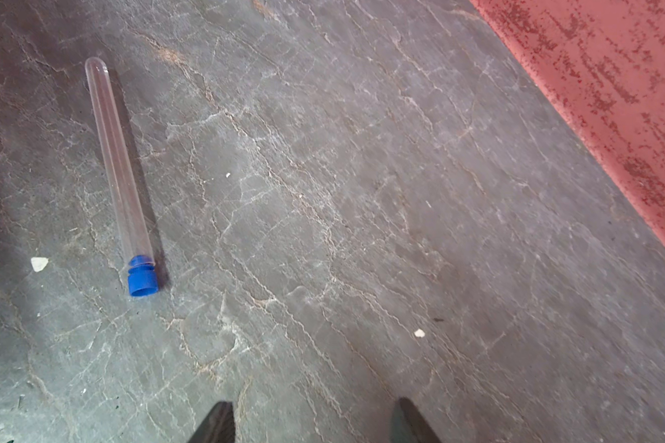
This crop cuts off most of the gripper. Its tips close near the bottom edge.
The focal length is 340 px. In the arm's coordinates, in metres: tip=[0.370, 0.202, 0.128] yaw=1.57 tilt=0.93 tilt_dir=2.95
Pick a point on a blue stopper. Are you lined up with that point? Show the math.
Blue stopper: at (142, 281)
Where the gripper would land if it went straight down: (261, 414)
Offset right in the image ≈ -0.075 m
Offset up in the image ≈ 0.063 m
Image right, in the arm's axes = (cos(yaw), sin(yaw)) = (cos(1.57), sin(1.57)) = (0.001, 1.000)
Image up, in the arm's axes = (-sin(yaw), cos(yaw)) = (-1.000, 0.001)
Move = offset right · image right + offset up · image up = -0.075 · (0.001, 1.000) + 0.063 · (-1.000, 0.001) = (-0.063, -0.075) m
Target = tip + move = (0.370, 0.202) + (-0.063, -0.075) = (0.307, 0.127) m
Length of the move = √((-0.063)² + (-0.075)²) = 0.098 m
Lined up (within 0.02 m)? 0.098 ≥ 0.02, so no
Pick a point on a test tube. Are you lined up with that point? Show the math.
Test tube: at (136, 243)
Where the gripper would land if it went straight down: (261, 414)
Offset right in the image ≈ -0.085 m
Offset up in the image ≈ 0.089 m
Image right, in the arm's axes = (cos(yaw), sin(yaw)) = (cos(1.57), sin(1.57)) = (0.001, 1.000)
Image up, in the arm's axes = (-sin(yaw), cos(yaw)) = (-1.000, 0.001)
Move = offset right · image right + offset up · image up = -0.085 · (0.001, 1.000) + 0.089 · (-1.000, 0.001) = (-0.089, -0.085) m
Target = tip + move = (0.370, 0.202) + (-0.089, -0.085) = (0.281, 0.117) m
Length of the move = √((-0.089)² + (-0.085)²) = 0.123 m
Lined up (within 0.02 m)? 0.123 ≥ 0.02, so no
